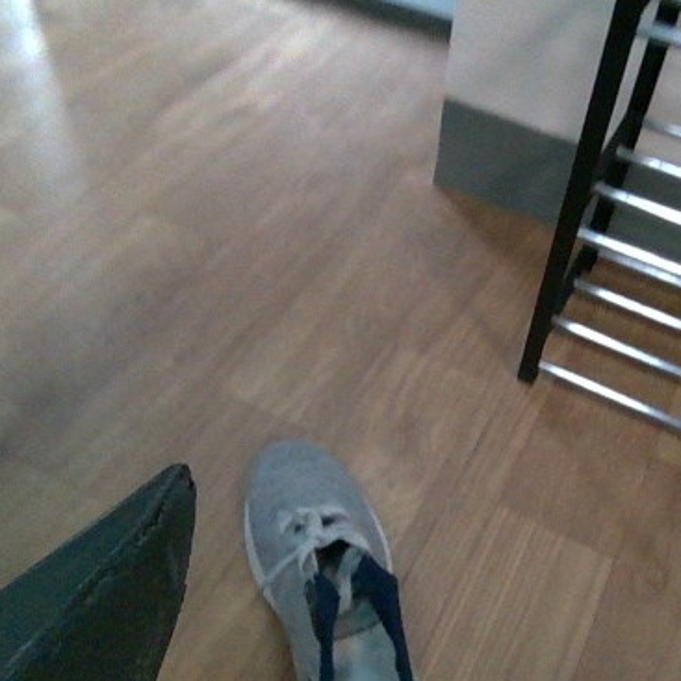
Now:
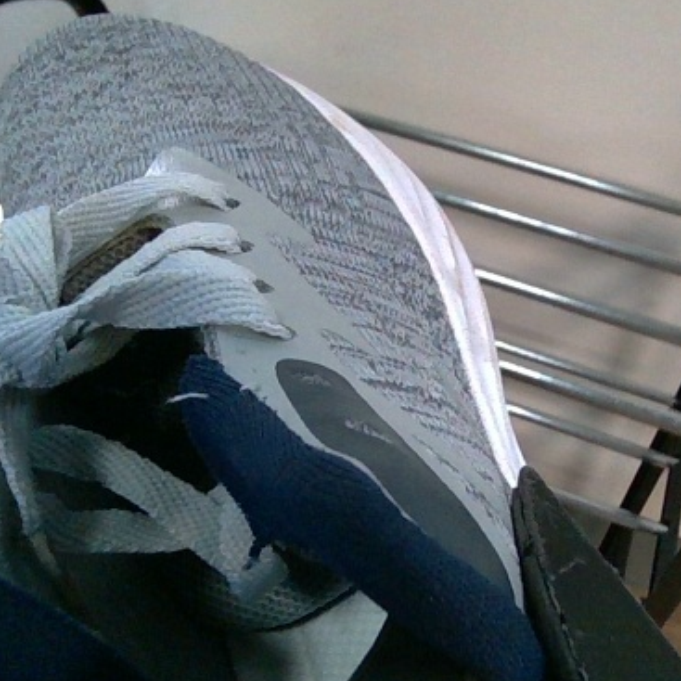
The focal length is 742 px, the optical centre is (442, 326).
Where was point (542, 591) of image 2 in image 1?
on the gripper
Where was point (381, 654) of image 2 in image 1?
on the gripper
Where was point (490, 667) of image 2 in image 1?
on the gripper
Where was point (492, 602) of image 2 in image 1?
on the gripper
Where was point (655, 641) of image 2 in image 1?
on the gripper
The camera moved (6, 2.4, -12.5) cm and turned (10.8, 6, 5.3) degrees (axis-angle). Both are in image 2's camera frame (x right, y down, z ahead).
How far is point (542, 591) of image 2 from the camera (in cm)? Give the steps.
Match in image 1: it moves with the camera, so can't triangulate
Depth by eye ≈ 7.3 cm
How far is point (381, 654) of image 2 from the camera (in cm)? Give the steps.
Match in image 1: it moves with the camera, so can't triangulate
Depth by eye ≈ 6.3 cm
